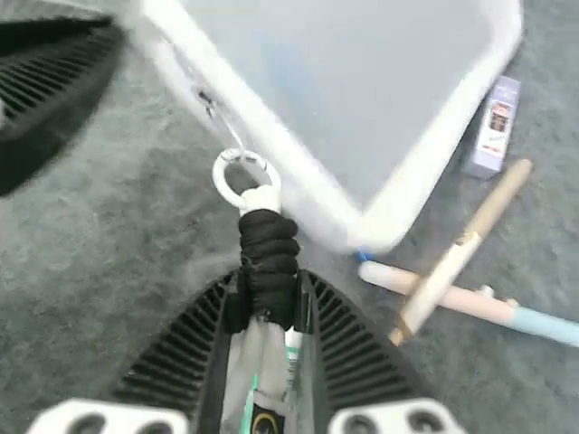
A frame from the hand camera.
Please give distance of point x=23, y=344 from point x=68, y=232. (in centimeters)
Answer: Around 5.8 centimeters.
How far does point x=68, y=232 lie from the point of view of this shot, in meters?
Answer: 0.214 meters.
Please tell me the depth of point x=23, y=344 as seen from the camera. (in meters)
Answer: Somewhere near 0.200 meters.
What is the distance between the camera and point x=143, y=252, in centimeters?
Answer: That's 21.4 centimeters.
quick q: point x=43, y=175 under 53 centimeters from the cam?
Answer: Yes
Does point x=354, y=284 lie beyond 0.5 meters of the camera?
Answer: No
